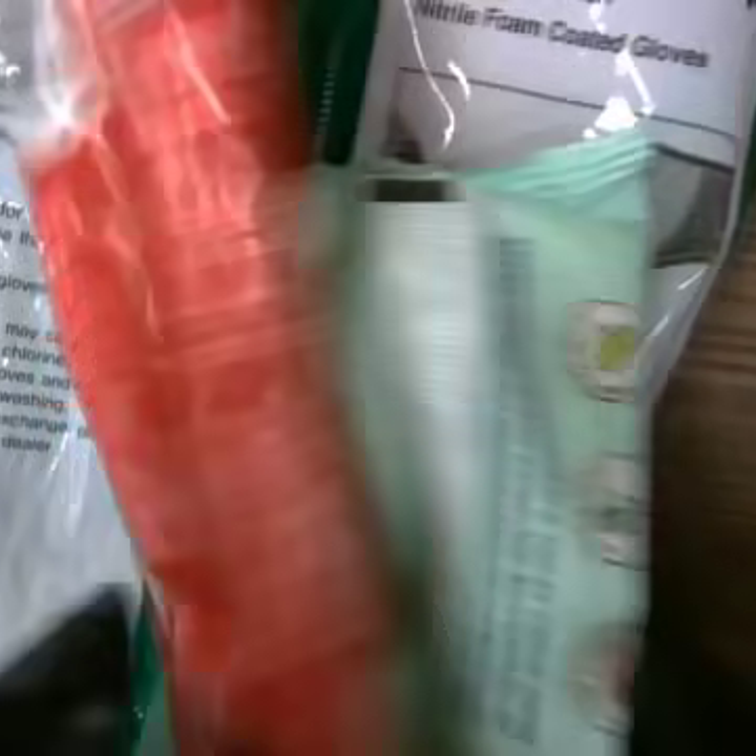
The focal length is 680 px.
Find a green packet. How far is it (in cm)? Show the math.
Pixel: (498, 261)
Edges: (360, 445), (643, 445)
Apparent size = 643 - 360 = 283 px
Actual size ≈ 3.5 cm
Depth = focal length · actual size / apparent size = 680 · 3.5 / 283 = 8.4 cm
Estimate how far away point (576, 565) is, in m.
0.080
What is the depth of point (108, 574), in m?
0.105
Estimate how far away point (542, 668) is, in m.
0.078
